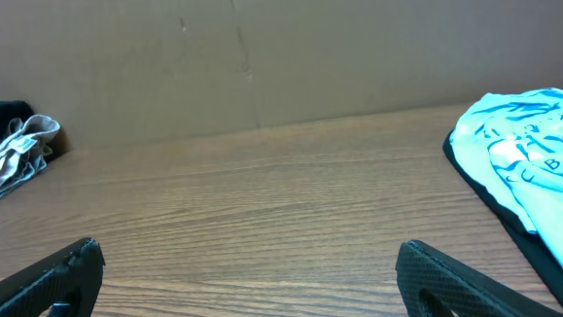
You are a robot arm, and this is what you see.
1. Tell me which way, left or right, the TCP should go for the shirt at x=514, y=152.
right
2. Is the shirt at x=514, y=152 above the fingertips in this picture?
yes
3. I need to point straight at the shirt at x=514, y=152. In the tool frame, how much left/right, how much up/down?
right: 310 millimetres; down: 93 millimetres
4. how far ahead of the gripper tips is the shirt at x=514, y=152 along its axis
259 millimetres
